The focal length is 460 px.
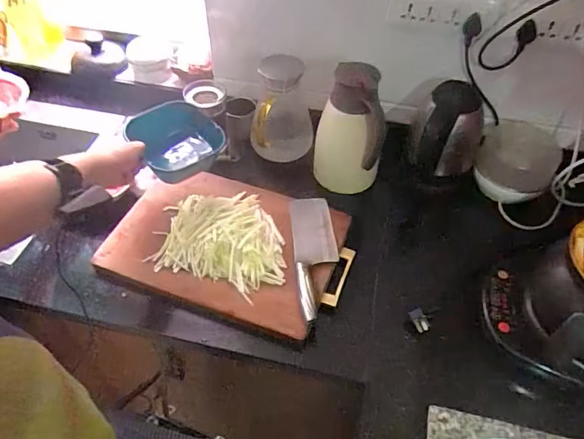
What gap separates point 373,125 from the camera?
2.649 ft

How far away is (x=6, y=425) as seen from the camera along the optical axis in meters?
0.25

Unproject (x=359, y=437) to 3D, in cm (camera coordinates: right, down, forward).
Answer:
(9.8, 31.4, 66.2)

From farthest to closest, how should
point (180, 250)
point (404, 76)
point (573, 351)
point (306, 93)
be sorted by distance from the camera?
point (306, 93) → point (404, 76) → point (180, 250) → point (573, 351)

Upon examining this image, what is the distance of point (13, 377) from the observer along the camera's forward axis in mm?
269

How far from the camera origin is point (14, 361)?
0.910 feet

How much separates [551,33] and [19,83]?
0.97 m

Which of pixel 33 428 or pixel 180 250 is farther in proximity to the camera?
pixel 180 250

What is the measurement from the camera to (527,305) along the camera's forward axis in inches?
28.12

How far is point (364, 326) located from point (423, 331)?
0.10 meters

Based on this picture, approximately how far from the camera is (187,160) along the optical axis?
836 mm

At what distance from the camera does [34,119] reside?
43.36 inches

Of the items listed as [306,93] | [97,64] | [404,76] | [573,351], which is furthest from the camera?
[97,64]

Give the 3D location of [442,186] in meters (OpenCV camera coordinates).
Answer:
(0.299, -0.065, 0.913)

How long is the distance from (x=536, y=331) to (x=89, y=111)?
1.05 m

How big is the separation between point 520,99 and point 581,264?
43.6 cm

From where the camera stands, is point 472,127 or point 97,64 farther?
point 97,64

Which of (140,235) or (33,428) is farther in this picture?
(140,235)

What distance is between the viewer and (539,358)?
0.68 m

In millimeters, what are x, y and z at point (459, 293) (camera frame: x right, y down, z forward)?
(288, 127, 791)

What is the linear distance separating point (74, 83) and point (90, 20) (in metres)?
0.24

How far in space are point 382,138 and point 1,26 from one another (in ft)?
3.25

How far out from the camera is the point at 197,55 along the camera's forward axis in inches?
45.07
